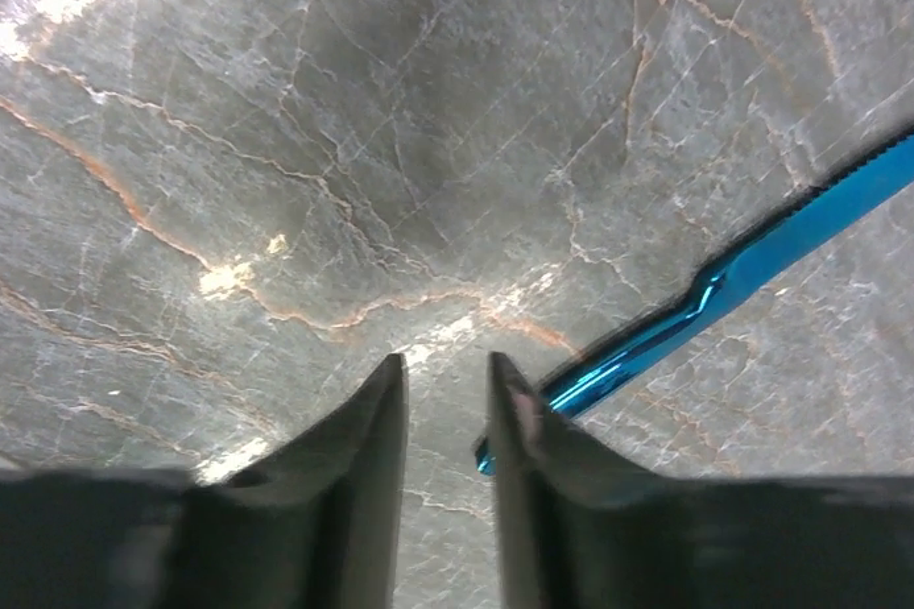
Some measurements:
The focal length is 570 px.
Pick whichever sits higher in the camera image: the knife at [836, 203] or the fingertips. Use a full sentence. The knife at [836, 203] is higher in the camera image.
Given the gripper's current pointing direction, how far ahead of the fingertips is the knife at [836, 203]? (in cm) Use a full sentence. To be level with the knife at [836, 203], the gripper must still advance 5.2 cm.
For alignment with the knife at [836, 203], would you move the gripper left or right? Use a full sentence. To reach the knife at [836, 203], the hand has to go right.
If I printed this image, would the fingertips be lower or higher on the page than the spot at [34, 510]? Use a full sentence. In the image, the fingertips appear higher than the spot at [34, 510].
